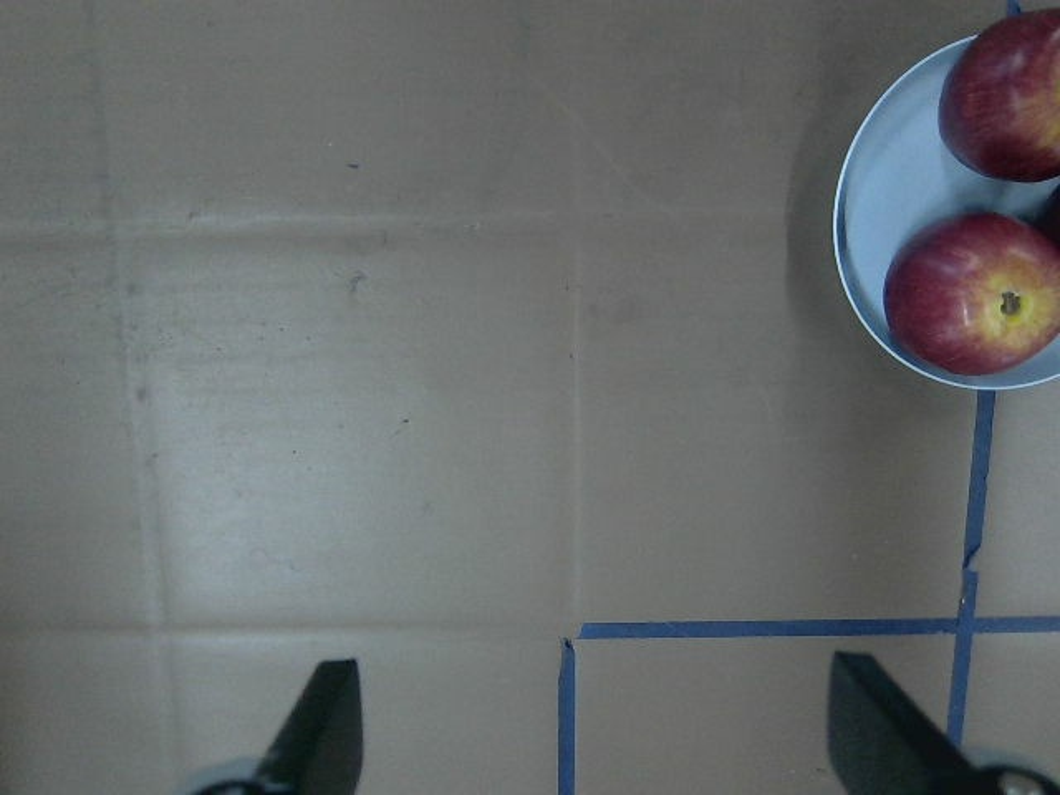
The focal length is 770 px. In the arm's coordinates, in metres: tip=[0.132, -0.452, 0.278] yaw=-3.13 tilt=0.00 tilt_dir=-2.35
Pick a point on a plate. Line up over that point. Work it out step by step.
Plate: at (878, 199)
Where the gripper would land: (558, 451)
Gap right in the picture ~ 0.174 m
Gap up in the picture ~ 0.134 m
Picture right, in the arm's axes = (cos(yaw), sin(yaw)) = (cos(-3.13), sin(-3.13)) = (-1.000, -0.012)
Picture up, in the arm's axes = (-sin(yaw), cos(yaw)) = (0.012, -1.000)
Move = gap right * picture right + gap up * picture up = 0.174 * (-1.000, -0.012) + 0.134 * (0.012, -1.000) = (-0.172, -0.136) m
Target = tip + move = (0.132, -0.452) + (-0.172, -0.136) = (-0.040, -0.588) m
Length of the move = sqrt((-0.172)**2 + (-0.136)**2) = 0.219 m
Lined up to begin with (within 0.02 m)? 0.219 >= 0.02, so no
